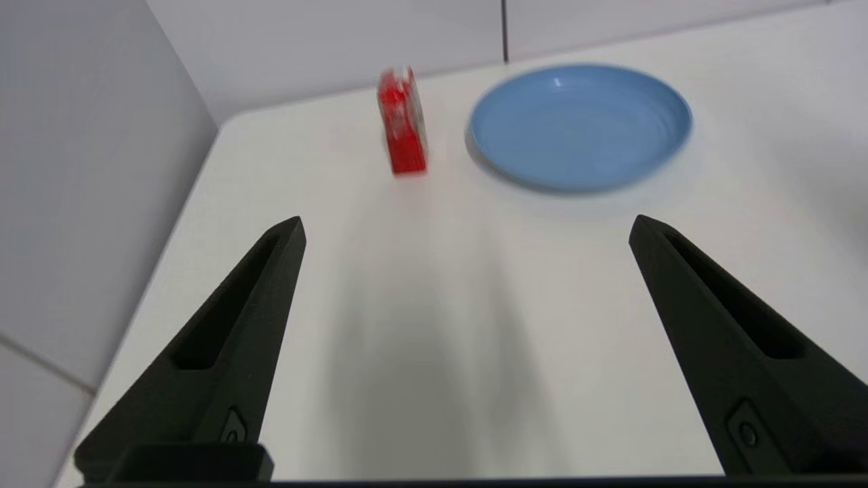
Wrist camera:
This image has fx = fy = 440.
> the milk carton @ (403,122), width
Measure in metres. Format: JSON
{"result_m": 0.04}
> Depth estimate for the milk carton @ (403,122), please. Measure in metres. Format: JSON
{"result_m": 0.38}
